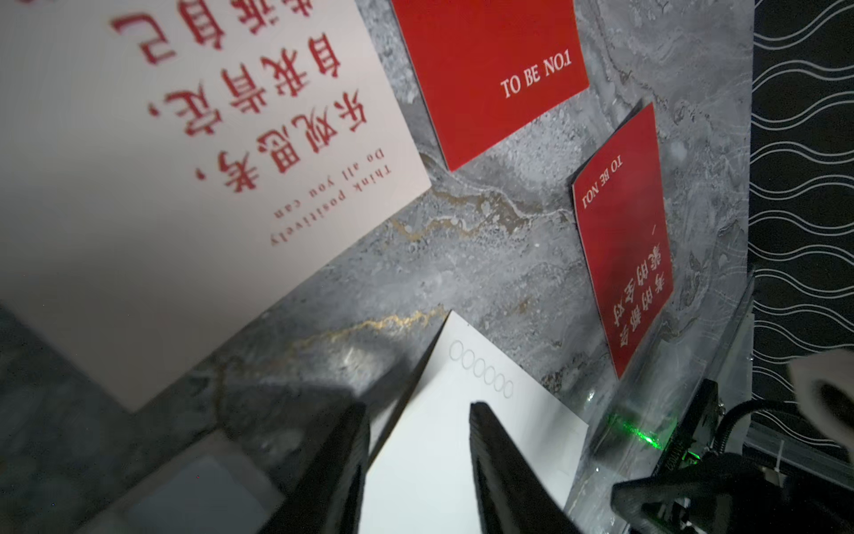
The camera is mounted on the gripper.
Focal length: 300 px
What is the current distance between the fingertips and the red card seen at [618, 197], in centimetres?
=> I estimate 16 cm.
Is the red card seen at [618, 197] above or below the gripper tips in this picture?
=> In the picture, the red card seen at [618, 197] is above the gripper tips.
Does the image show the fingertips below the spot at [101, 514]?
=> No.
